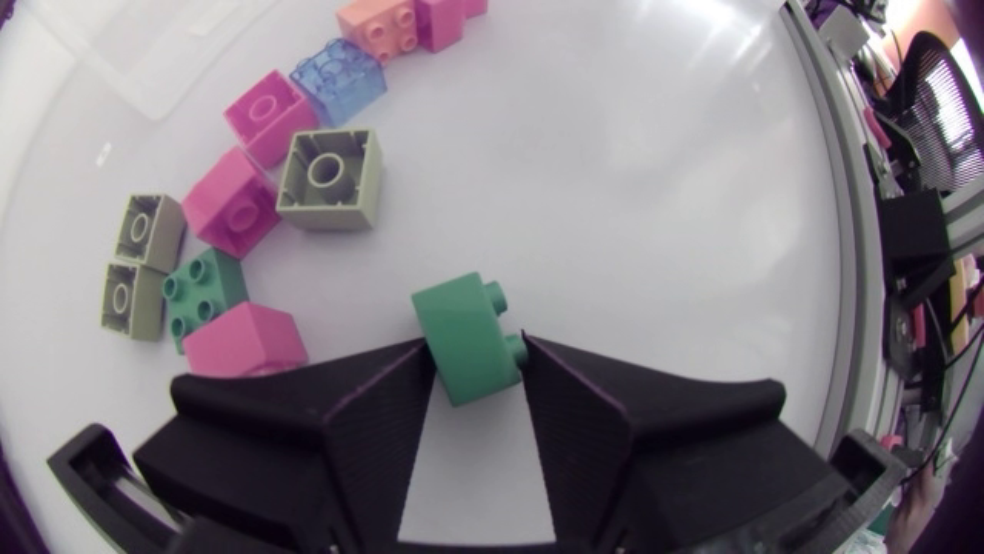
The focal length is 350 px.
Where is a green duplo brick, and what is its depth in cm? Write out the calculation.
Pixel: (465, 327)
Edge pixels: (451, 280), (494, 393)
Size in pixels = sqrt((494 - 451)^2 + (393 - 280)^2) = 121 px
True size ≈ 3.1 cm
Depth = focal length * true size / size in pixels = 350 * 3.1 / 121 = 9.0 cm
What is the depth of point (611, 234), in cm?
12.9
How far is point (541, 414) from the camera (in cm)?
8.1
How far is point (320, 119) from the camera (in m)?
0.13
